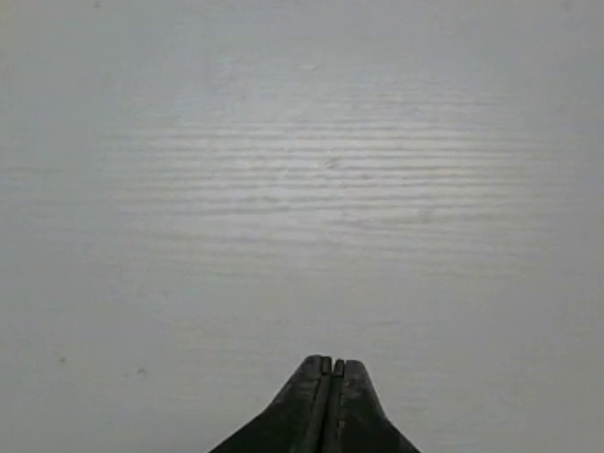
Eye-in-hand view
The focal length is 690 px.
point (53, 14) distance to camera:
32.0 cm.
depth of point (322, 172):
31.3 cm.
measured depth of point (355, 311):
30.6 cm.
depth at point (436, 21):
32.3 cm.
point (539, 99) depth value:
31.9 cm.
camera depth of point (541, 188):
31.4 cm.
